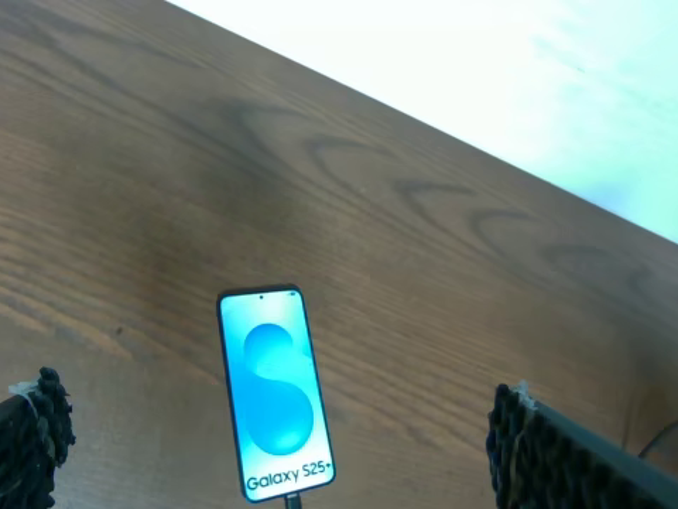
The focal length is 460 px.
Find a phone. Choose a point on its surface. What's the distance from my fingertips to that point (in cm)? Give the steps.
Where the fingertips would meet: pixel (278, 417), depth ~ 9.5 cm
Phone: pixel (281, 431), depth ~ 35.6 cm
Ahead = object depth - fingertip depth = 35.6 - 9.5 = 26.1 cm
Right of the fingertips ~ 0.0 cm
Down from the fingertips ~ 10.4 cm
Straight-line distance = sqrt(ahead**2 + right**2 + down**2) = sqrt(26.1**2 + 0.0**2 + 10.4**2) = 28.1 cm
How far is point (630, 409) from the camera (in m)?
0.495
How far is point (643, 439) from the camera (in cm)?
48.7
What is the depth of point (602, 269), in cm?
55.8
